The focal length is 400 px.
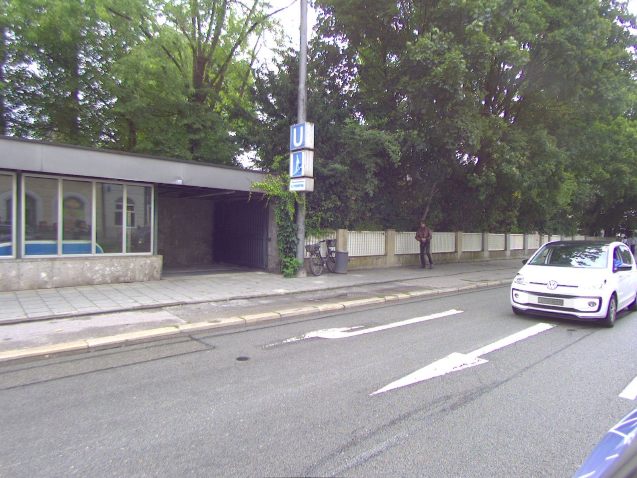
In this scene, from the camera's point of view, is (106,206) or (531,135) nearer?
(106,206)

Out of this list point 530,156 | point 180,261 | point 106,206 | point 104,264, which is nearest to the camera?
point 104,264

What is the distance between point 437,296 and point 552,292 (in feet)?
10.2

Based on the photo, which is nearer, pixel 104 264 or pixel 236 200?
pixel 104 264

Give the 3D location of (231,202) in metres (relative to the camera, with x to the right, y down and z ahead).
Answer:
(-3.16, -1.25, 14.13)

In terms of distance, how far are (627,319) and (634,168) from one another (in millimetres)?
27422

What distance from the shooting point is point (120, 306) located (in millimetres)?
7156

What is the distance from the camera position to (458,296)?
393 inches

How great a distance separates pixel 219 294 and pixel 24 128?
9753 millimetres

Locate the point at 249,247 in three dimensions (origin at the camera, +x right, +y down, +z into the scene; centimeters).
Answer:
(-236, 27, 1334)

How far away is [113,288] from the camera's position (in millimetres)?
8711

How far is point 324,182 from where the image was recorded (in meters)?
13.3

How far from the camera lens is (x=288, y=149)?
12654 millimetres

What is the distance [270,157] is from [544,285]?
8.49m

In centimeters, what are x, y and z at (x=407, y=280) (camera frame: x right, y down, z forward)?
(282, 125, 1265)

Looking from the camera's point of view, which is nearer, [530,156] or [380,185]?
[380,185]

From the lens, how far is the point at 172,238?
1431 cm

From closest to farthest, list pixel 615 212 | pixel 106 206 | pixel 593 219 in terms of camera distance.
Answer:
pixel 106 206, pixel 593 219, pixel 615 212

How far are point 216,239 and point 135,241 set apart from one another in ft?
9.48

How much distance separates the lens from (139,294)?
8.26m

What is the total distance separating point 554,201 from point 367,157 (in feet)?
62.3

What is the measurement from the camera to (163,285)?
30.9ft

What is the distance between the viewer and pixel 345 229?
14088 millimetres
